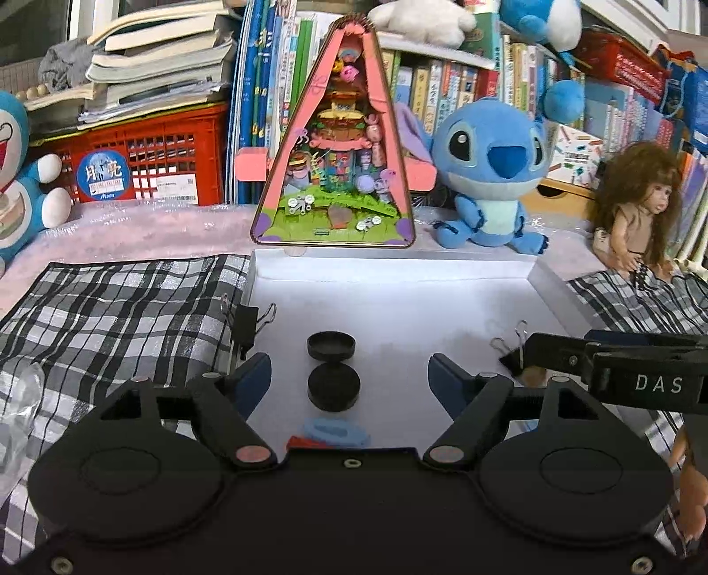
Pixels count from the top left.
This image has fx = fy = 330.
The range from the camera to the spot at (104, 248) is 0.299 m.
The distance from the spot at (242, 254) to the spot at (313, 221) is 0.084 m.
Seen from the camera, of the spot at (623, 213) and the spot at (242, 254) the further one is the spot at (623, 213).
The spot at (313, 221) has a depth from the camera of 0.355 m.
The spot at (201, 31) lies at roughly 0.264 m from the camera.
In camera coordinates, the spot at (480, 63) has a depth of 0.360 m.
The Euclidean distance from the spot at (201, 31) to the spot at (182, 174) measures 0.189 m.
